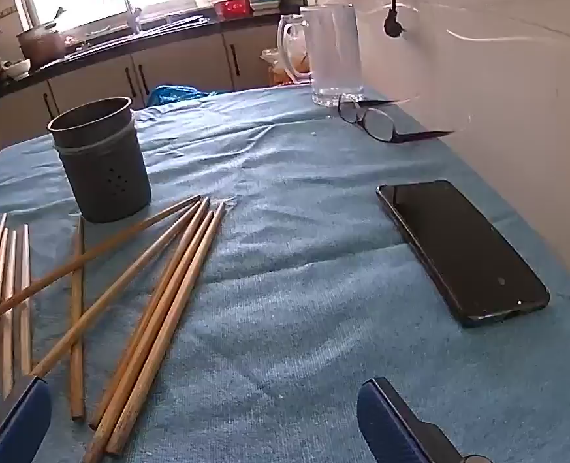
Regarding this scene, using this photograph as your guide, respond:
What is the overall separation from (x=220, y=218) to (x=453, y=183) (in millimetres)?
222

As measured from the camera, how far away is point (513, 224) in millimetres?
302

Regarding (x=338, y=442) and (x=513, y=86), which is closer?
(x=338, y=442)

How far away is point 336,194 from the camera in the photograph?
35.8 centimetres

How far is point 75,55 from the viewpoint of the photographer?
1504 millimetres

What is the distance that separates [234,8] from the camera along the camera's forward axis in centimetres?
145.3

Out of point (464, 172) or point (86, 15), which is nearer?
point (464, 172)

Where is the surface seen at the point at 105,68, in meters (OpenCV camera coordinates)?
(-0.681, -0.669, 1.393)

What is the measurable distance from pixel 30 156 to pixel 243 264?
0.507 m

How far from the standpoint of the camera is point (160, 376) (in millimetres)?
206

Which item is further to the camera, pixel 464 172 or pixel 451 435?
pixel 464 172

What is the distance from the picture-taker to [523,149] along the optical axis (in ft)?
1.502

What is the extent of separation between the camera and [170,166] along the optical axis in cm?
43.8

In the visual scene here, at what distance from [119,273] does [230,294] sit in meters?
0.094

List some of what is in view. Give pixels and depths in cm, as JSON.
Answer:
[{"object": "chopsticks", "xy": [151, 327], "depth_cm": 22.9}, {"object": "phone", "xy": [463, 251], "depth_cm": 26.6}, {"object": "blue cloth", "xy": [277, 313], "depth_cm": 24.3}, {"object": "dark holder", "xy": [104, 162], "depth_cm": 32.2}]

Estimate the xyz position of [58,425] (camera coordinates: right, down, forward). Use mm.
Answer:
(-120, 106, 174)

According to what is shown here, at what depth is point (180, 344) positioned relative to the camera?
0.225 meters

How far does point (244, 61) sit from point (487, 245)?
142.1 cm
